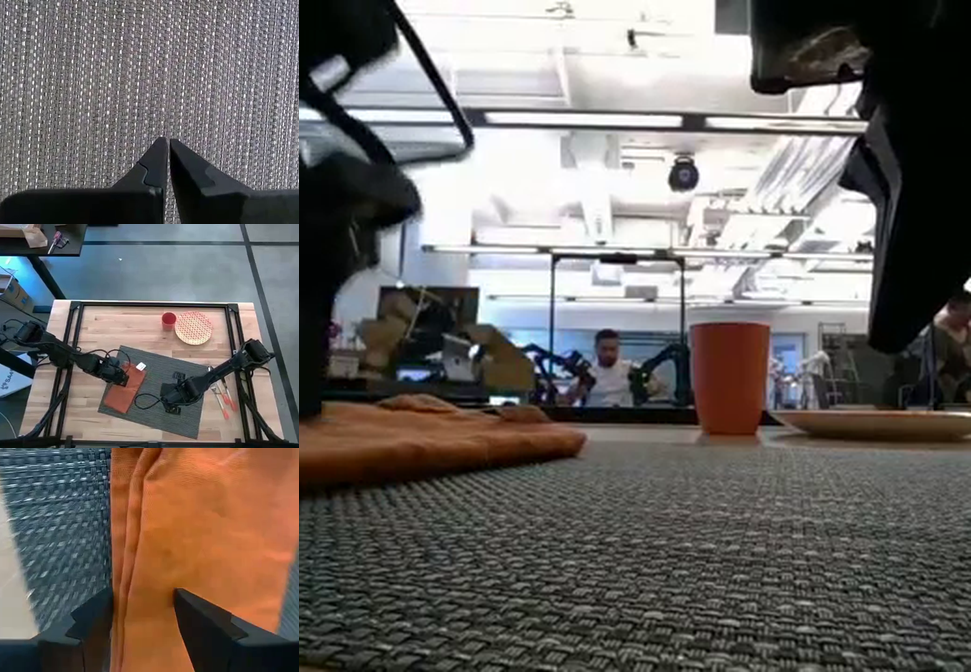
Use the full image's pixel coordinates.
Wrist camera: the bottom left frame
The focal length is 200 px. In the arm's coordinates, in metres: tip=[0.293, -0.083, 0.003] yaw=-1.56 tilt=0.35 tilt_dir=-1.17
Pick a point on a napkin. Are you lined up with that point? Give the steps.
Napkin: at (146, 591)
Going straight down, the gripper lands at: (142, 597)
Offset right in the picture: about 0.000 m
Offset up in the picture: about 0.005 m
Picture right, in the arm's axes = (cos(yaw), sin(yaw)) = (cos(-1.56), sin(-1.56)) = (0.011, -1.000)
Picture up, in the arm's axes = (-sin(yaw), cos(yaw)) = (1.000, 0.011)
Move = offset right * picture right + offset up * picture up = 0.000 * (0.011, -1.000) + 0.005 * (1.000, 0.011) = (0.005, 0.000) m
Target = tip + move = (0.293, -0.083) + (0.005, 0.000) = (0.298, -0.083) m
Length of the move = sqrt(0.005^2 + 0.000^2) = 0.005 m
Lined up (within 0.02 m)? 0.005 < 0.02, so yes
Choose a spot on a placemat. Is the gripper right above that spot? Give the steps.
Placemat: at (59, 522)
Going straight down, the gripper lands at: (142, 597)
Offset right in the picture: about -0.041 m
Offset up in the picture: about 0.040 m
Picture right, in the arm's axes = (cos(yaw), sin(yaw)) = (cos(-1.56), sin(-1.56)) = (0.011, -1.000)
Picture up, in the arm's axes = (-sin(yaw), cos(yaw)) = (1.000, 0.011)
Move = offset right * picture right + offset up * picture up = -0.041 * (0.011, -1.000) + 0.040 * (1.000, 0.011) = (0.040, 0.041) m
Target = tip + move = (0.293, -0.083) + (0.040, 0.041) = (0.333, -0.042) m
Length of the move = sqrt(0.040^2 + 0.041^2) = 0.057 m
Lined up (within 0.02 m)? 0.057 >= 0.02, so no
